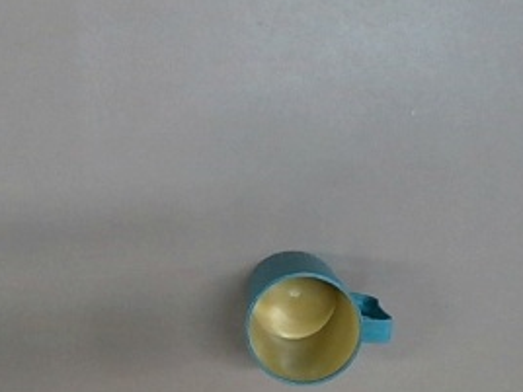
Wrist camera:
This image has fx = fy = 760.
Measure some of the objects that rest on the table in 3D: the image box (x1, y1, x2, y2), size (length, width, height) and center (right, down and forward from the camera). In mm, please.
1. blue mug: [246, 252, 392, 384], [96, 94, 83], [29, 91, 577] mm

